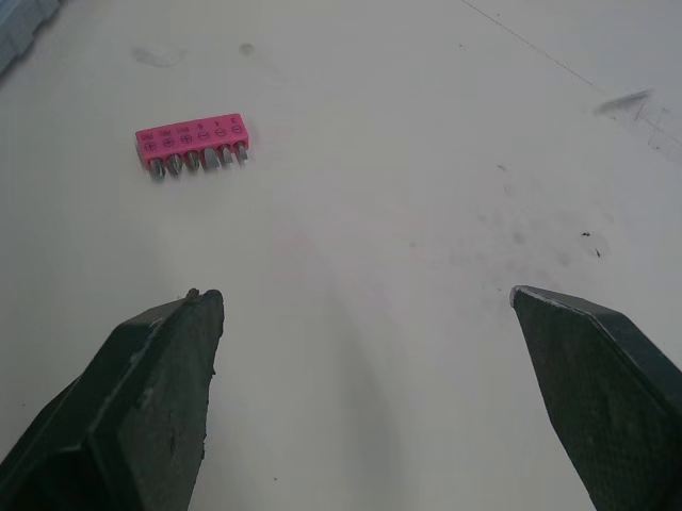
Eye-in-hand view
I'd like the distance from the camera to the surface at column 461, row 220. Roughly is fine.
The depth is 20 centimeters.

Between the surface at column 664, row 103 and the surface at column 150, row 274, what's closest to the camera?
The surface at column 150, row 274, by the look of it.

Between the surface at column 164, row 213 and the surface at column 400, row 443, which is at greater depth?
Looks like the surface at column 164, row 213.

Which of these is closer to the viewer: the surface at column 141, row 325 or the surface at column 424, row 467?
the surface at column 141, row 325

